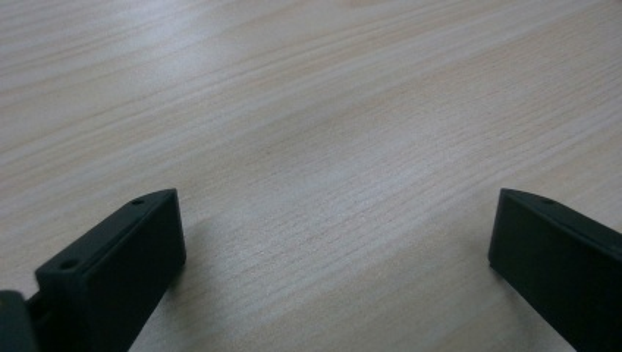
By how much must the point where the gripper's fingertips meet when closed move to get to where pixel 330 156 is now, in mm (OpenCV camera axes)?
(-2, -15, 4)

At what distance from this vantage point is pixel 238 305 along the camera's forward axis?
0.094 m

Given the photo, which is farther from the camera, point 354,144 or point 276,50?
point 276,50

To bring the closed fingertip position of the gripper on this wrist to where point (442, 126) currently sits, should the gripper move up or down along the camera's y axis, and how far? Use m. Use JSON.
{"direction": "up", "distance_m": 0.027}

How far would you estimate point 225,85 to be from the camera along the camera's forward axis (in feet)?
0.435

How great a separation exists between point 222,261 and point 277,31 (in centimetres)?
10.7

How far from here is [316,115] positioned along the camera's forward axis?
12.6 centimetres

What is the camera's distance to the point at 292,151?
0.388ft

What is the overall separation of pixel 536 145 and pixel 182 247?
13.3 centimetres

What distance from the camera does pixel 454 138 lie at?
0.123 m

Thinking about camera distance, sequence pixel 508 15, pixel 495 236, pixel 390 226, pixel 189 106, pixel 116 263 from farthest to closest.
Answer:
pixel 508 15 → pixel 189 106 → pixel 390 226 → pixel 495 236 → pixel 116 263

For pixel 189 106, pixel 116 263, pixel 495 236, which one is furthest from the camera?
pixel 189 106

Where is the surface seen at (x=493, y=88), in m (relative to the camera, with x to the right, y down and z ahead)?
(0.078, -0.038, 0.136)

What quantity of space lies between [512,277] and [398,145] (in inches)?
2.27

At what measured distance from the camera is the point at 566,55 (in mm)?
146

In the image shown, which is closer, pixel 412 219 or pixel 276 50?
pixel 412 219

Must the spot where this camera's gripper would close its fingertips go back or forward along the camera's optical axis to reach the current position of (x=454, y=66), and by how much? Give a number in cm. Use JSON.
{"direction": "forward", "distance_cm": 2.7}

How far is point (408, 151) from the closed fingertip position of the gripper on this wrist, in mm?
32

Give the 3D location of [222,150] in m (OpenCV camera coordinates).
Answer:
(-0.033, -0.010, 0.118)

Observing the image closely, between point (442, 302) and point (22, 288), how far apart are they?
0.417ft

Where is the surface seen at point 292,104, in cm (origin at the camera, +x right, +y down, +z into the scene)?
(-0.7, -2.9, 12.9)

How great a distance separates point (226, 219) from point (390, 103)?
0.259 feet

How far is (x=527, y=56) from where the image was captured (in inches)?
5.71

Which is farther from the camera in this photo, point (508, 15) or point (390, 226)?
point (508, 15)

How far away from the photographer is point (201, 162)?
11.6cm

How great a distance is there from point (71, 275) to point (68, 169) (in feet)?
0.267

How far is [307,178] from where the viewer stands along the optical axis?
0.114 meters
